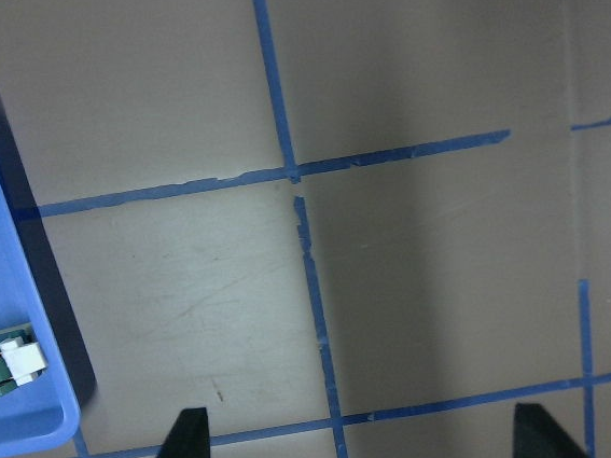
For this image, determine the depth of point (330, 31). Answer in centimetres. Leave out the unit.
Answer:
39.0
how far point (330, 31) from point (296, 172)
Answer in centimetres. Leave out the unit.
Answer:
11.2
How far back from the lens is point (334, 421) in centimetres? Leave out the unit.
Answer:
47.4
Estimate the real-world distance between point (57, 206) and point (435, 18). Answer in centimetres. Leave out the unit.
Answer:
33.7
What's the as-the-crow-flies distance from point (417, 105) to point (269, 46) in centimetres? Leave out the unit.
Answer:
12.5
